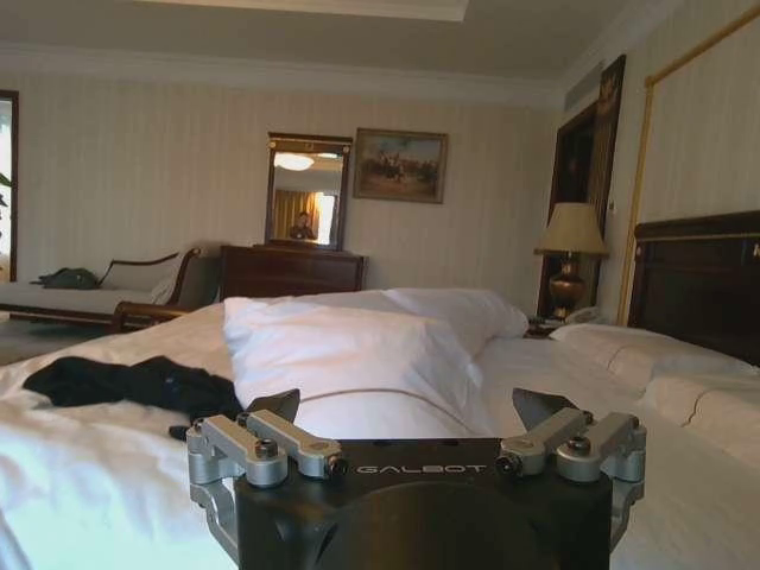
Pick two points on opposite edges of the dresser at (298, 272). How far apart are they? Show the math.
Physical size ≈ 111.4 cm
Opposite edges: (222, 272), (363, 272)
Apparent size = 363 − 222 = 141 px
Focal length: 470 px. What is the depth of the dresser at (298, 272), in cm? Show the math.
Distance = focal length × physical size ÷ apparent size = 470 × 111.4 ÷ 141 = 371.3 cm
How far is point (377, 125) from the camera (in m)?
3.96
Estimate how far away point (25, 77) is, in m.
4.01
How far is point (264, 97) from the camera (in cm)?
396.8
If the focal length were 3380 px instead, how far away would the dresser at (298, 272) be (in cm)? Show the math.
Distance = focal length × physical size ÷ apparent size = 3380 × 111.4 ÷ 141 = 2670.4 cm
